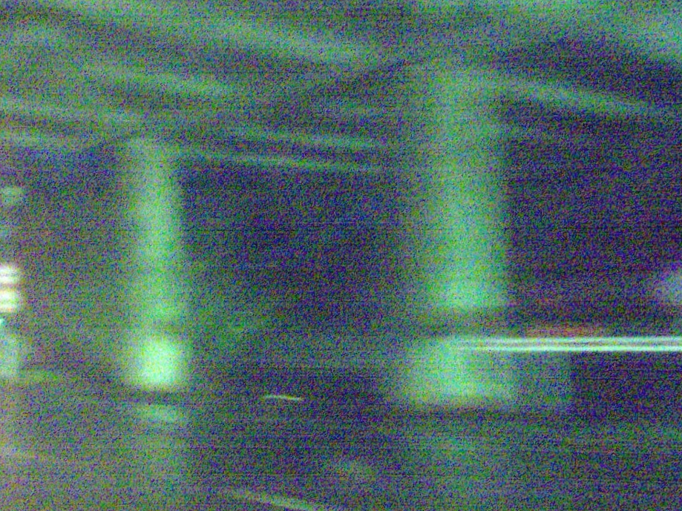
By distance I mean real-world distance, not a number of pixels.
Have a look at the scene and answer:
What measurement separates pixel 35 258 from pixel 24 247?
215 centimetres

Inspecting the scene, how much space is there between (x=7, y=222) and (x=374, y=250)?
18.5 meters

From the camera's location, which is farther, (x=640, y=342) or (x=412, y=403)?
(x=412, y=403)

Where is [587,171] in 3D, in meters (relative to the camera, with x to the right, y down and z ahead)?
(7.07, -2.33, 23.23)

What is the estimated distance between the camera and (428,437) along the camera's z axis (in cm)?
1157

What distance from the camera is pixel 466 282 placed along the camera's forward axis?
1160 cm

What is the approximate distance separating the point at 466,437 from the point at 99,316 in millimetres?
14690

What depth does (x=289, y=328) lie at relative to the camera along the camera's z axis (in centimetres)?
2107

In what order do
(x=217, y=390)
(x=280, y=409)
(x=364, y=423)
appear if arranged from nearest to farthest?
(x=364, y=423)
(x=280, y=409)
(x=217, y=390)

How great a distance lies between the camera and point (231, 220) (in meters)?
27.5

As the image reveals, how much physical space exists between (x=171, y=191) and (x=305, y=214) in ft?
37.3

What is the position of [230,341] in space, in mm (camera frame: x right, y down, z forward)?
(-3216, 2437, 21253)

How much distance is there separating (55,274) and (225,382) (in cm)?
1334

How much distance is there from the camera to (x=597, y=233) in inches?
786

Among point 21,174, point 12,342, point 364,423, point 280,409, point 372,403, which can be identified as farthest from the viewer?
point 21,174

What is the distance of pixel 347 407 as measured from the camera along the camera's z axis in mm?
12320

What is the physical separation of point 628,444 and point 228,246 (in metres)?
18.3

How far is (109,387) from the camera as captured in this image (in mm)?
16090

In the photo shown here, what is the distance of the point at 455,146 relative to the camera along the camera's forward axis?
11.8m

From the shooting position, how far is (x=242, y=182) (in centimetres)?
2863

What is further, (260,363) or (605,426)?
(260,363)

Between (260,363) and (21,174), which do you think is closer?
(260,363)

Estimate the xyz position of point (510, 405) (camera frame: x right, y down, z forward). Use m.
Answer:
(2.71, 2.38, 12.40)
